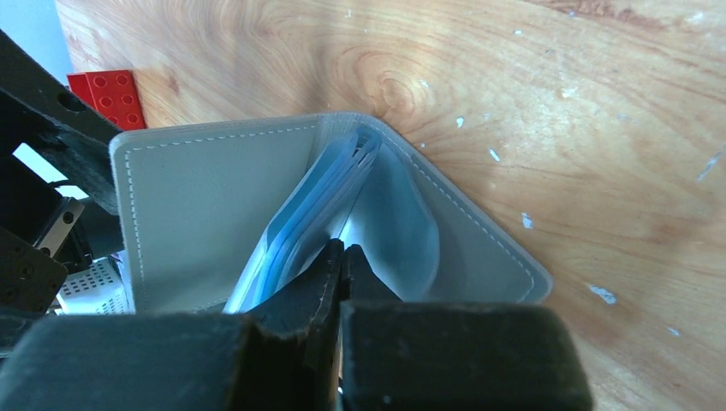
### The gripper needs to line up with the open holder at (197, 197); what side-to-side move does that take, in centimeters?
Left: 4cm.

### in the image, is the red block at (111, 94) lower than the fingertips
No.

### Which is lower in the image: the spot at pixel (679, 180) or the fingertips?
The fingertips.

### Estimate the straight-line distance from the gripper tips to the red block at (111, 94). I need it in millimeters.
282mm.

